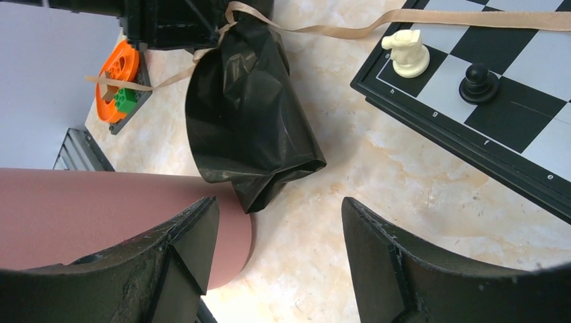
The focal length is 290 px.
[request] What left-right shift would put the TCP in line with the vase near 102,215? A rough figure will do. Reply in plain English.
[reply] The lateral shift required before the jaws line up with the vase near 102,215 is 0.13 m left.
[request] What left-right shift would put the TCP in line with the ribbon near 324,28? A rough figure will do. Reply in plain English.
[reply] The lateral shift required before the jaws line up with the ribbon near 324,28 is 0.04 m right.
[request] What left-right shift would put the TCP in line with the chessboard near 438,128? A rough figure will do. Reply in plain English.
[reply] The lateral shift required before the jaws line up with the chessboard near 438,128 is 0.11 m right.
[request] How far in the gripper's pointing direction does the chessboard near 438,128 lie beyond the fingertips? A rough figure will do. Reply in plain English.
[reply] Along the gripper's pointing direction, the chessboard near 438,128 lies ahead of the fingertips by 0.06 m.
[request] Along the gripper's forward direction, how far do the fingertips have left to the ribbon near 324,28? A rough figure will do. Reply in plain English.
[reply] The axial distance from the jaws to the ribbon near 324,28 is 0.22 m.
[request] Looking at this photo, what's the depth of the vase near 102,215? A rough figure will do. Reply in plain English.
[reply] From where the picture was taken, the vase near 102,215 is about 0.21 m away.
